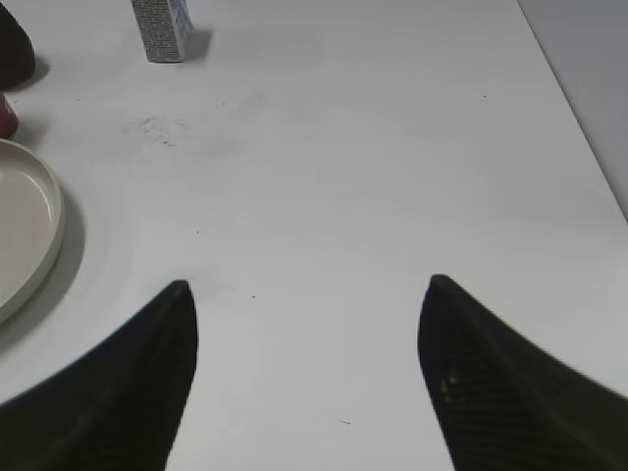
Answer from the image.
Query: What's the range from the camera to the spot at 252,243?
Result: approximately 39.3 centimetres
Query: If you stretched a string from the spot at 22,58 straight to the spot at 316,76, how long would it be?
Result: approximately 31.9 centimetres
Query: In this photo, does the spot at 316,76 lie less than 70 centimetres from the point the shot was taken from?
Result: yes
